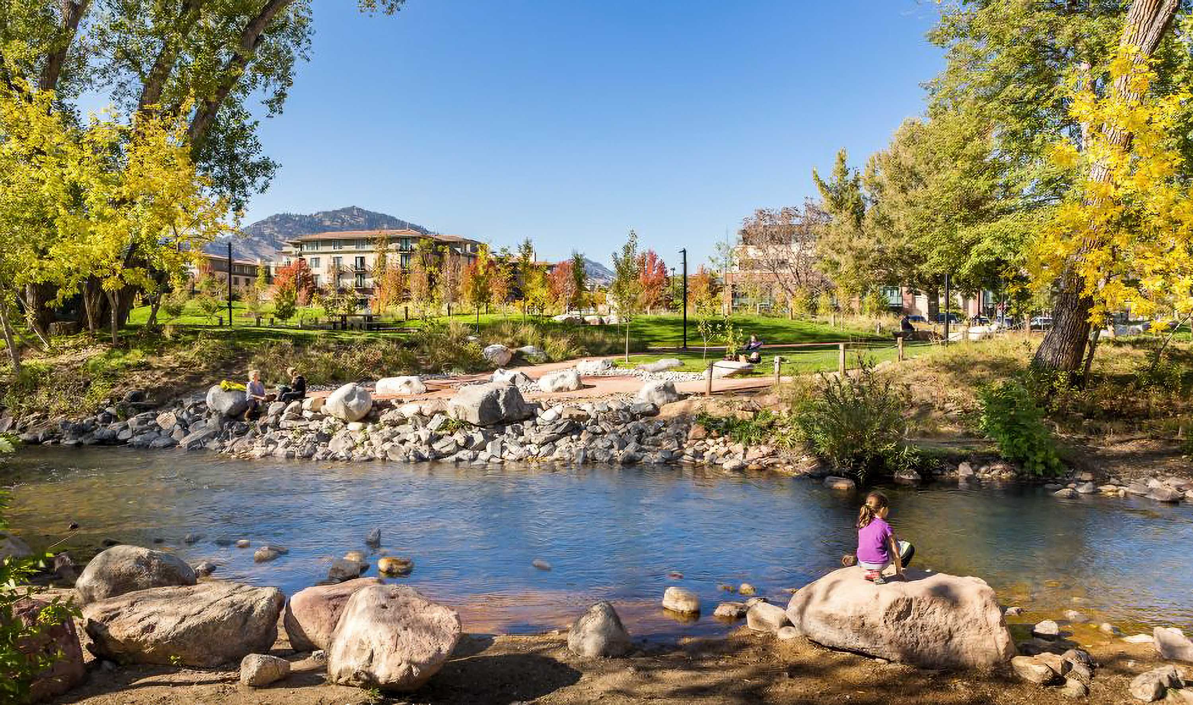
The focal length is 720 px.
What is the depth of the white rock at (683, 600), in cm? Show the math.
Edges: (662, 597), (701, 604)
True span ≈ 38.6 cm
Apparent span = √((701 - 662)² + (604 - 597)²) = 40 px
Depth = focal length · true span / apparent span = 720 · 38.6 / 40 = 694.8 cm
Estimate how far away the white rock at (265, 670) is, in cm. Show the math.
Edges: (239, 669), (290, 672)
True span ≈ 35.3 cm
Apparent span = √((290 - 239)² + (672 - 669)²) = 51 px
Depth = focal length · true span / apparent span = 720 · 35.3 / 51 = 498.4 cm
